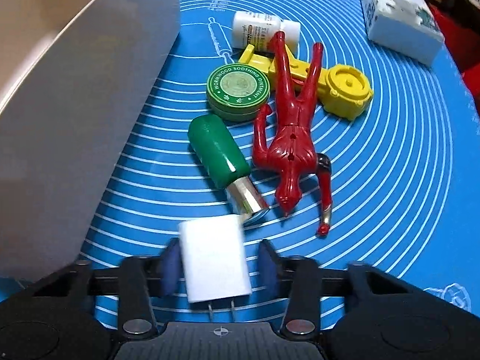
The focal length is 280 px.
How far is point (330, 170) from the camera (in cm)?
17.0
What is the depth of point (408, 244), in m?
0.168
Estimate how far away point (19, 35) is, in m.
0.223
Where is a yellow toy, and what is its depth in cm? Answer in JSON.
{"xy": [345, 93], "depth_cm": 19.6}
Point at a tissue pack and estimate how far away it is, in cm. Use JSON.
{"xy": [404, 27], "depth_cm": 22.2}
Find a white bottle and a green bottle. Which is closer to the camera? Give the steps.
White bottle: pixel (252, 28), depth ~ 21.9 cm
Green bottle: pixel (213, 144), depth ~ 17.8 cm
Compare the depths: 17.8 < 21.9
Closer: green bottle
